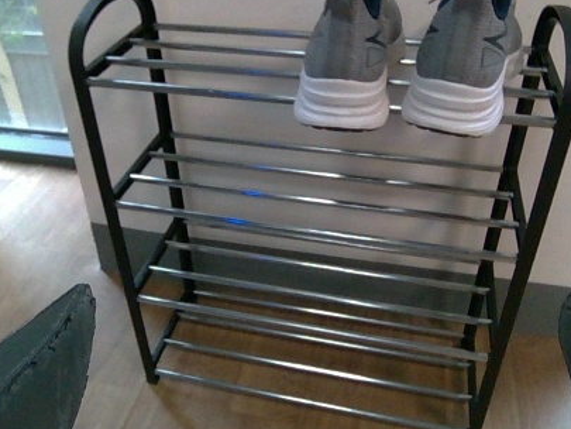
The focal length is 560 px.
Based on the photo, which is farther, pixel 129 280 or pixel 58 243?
pixel 58 243

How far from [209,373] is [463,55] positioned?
0.629 meters

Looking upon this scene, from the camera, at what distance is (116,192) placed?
0.661 meters

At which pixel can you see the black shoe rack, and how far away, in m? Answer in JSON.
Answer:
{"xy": [120, 186], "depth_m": 0.670}

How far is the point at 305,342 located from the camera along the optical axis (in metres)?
0.920

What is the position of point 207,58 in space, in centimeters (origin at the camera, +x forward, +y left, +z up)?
(68.2, 9.6, 19.3)

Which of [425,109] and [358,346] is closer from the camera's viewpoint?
[425,109]

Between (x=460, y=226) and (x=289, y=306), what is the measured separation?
314 mm

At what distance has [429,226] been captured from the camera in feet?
2.637

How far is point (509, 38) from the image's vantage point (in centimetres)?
46.7

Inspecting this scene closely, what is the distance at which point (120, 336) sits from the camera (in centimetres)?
94.5

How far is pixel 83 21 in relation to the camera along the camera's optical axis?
1.681 feet

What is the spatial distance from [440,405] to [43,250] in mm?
792

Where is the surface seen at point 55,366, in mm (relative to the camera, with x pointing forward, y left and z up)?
(84, 34, -22)

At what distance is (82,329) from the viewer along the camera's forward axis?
3.66 inches

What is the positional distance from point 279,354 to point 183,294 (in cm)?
19.4

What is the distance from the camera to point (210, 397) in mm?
850
